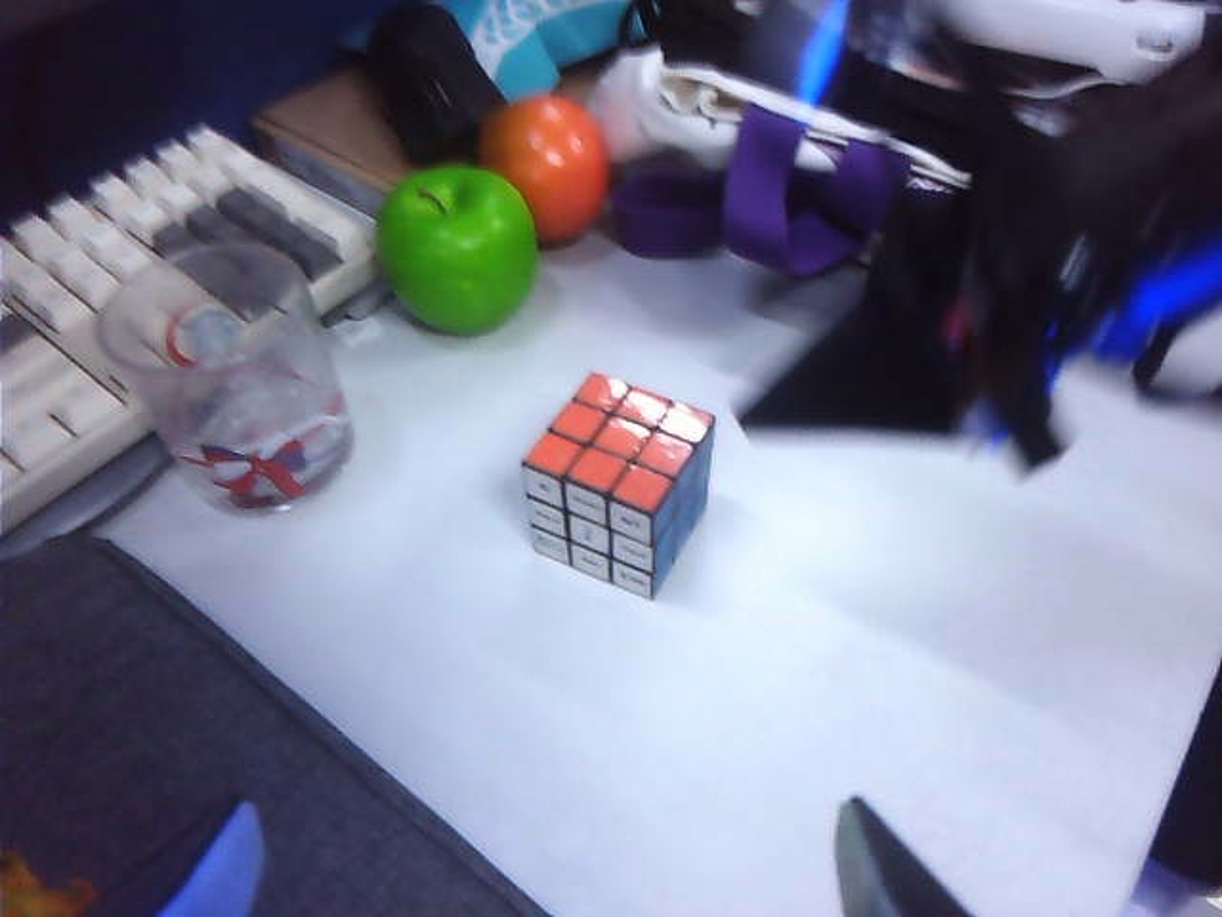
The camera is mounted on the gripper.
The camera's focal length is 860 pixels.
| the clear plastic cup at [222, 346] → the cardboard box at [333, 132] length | 220 mm |
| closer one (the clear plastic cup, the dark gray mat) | the dark gray mat |
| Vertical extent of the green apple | 71 mm |
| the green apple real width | 78 mm |
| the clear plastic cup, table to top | 90 mm |
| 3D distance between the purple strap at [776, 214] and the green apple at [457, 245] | 160 mm |
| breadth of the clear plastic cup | 70 mm |
